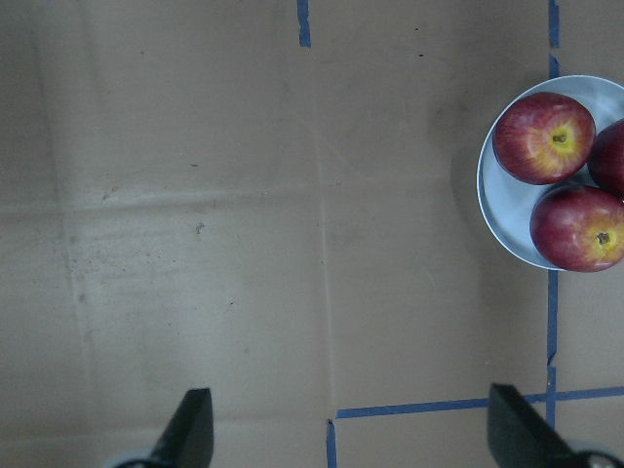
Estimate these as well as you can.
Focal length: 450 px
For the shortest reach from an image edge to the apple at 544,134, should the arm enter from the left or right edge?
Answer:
right
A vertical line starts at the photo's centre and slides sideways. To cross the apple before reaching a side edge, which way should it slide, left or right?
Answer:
right
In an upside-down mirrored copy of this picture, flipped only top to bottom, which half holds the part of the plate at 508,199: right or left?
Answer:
right
